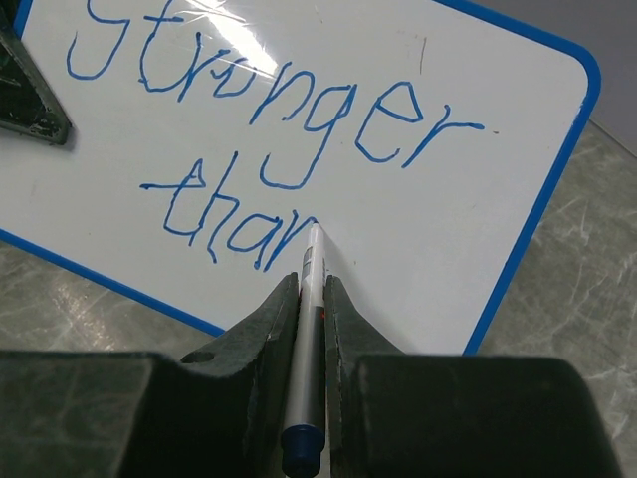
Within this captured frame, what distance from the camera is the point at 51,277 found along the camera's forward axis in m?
0.390

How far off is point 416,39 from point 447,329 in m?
0.143

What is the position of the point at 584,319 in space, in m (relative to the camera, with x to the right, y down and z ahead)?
(0.295, 0.094, 0.443)

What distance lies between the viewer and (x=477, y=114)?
18.8cm

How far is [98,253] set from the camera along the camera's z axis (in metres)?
0.209

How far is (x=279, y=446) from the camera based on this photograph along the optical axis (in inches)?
3.50

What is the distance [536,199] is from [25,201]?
0.270m

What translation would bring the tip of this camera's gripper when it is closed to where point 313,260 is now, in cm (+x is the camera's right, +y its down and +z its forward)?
(0.0, -0.9, 1.1)

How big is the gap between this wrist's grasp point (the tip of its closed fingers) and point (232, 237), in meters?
0.070

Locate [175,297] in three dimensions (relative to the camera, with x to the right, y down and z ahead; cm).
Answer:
(-7.8, 3.1, 20.3)

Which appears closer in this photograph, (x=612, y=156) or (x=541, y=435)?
(x=541, y=435)

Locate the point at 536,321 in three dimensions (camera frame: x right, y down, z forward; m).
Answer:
(0.236, 0.094, 0.436)

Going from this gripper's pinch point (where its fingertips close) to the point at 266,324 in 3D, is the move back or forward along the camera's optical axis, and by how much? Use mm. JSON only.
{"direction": "back", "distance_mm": 50}

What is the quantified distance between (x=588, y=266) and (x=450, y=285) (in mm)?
373

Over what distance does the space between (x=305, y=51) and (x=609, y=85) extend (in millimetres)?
528

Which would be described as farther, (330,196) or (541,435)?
(330,196)

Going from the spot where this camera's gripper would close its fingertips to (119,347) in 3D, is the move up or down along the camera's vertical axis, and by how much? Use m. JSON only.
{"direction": "down", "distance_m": 0.088}

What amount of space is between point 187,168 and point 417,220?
120mm

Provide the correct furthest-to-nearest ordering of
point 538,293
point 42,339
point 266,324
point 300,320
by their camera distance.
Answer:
point 538,293
point 42,339
point 300,320
point 266,324

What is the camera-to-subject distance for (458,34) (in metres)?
0.185

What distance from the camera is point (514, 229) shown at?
7.53 inches

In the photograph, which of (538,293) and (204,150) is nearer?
(204,150)

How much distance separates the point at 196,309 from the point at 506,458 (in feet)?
0.629

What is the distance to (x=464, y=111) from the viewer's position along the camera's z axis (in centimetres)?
18.8

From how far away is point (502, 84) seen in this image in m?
0.185

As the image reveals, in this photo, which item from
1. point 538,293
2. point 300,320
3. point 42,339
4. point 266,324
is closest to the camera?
point 266,324

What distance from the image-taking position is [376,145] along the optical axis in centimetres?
19.4
